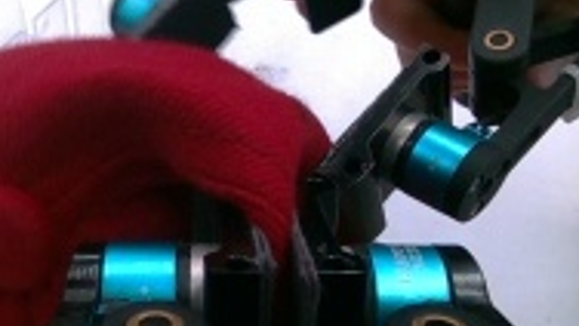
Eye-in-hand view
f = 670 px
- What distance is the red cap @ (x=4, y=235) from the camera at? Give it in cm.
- Maybe 10.1 cm.
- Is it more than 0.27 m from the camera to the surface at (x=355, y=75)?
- Yep
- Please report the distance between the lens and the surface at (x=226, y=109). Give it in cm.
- It's about 9.5 cm away.
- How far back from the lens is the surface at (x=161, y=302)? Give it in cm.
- Estimated at 7.5 cm.
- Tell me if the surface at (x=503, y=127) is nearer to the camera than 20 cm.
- Yep
